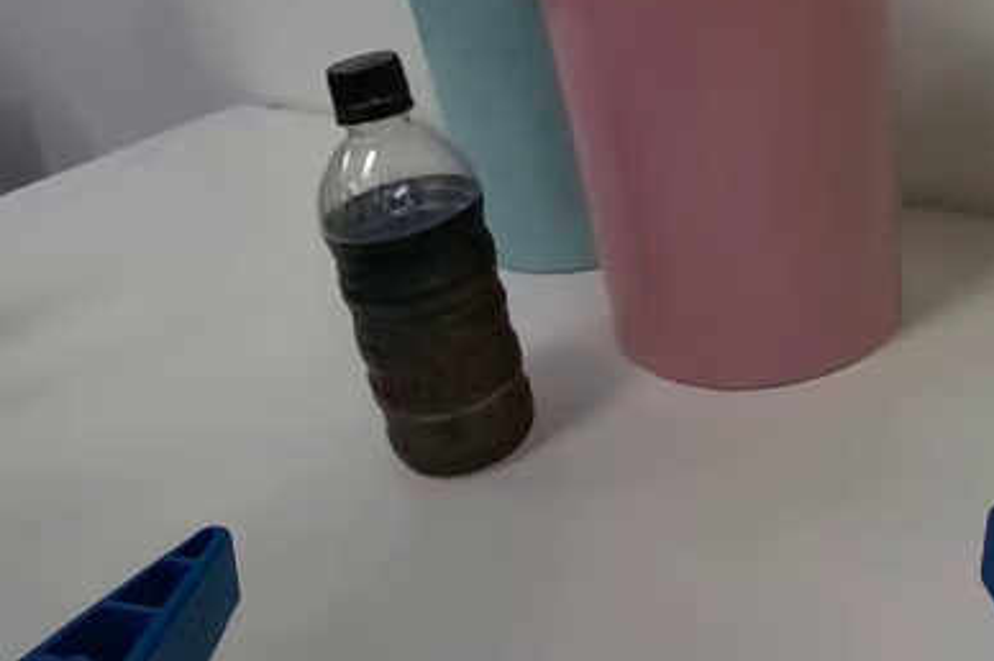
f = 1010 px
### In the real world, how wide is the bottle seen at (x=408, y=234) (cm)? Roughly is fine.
6 centimetres

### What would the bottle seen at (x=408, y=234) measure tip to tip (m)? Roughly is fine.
0.18 metres

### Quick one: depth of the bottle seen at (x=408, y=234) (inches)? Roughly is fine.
16 inches

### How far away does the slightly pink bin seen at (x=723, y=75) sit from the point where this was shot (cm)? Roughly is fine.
40 centimetres

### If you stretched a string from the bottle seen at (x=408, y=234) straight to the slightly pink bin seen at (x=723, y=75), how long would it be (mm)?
140 millimetres

